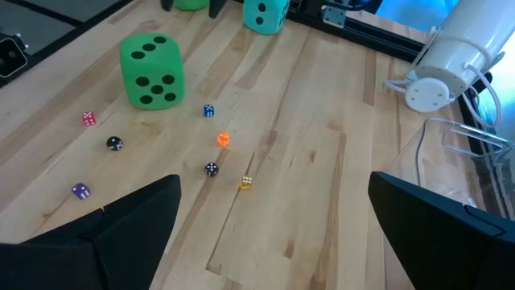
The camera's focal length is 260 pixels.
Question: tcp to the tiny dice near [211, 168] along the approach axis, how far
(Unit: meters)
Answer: About 0.207m

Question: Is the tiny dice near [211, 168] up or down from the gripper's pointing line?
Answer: Down

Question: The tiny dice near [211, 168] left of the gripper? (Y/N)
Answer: Y

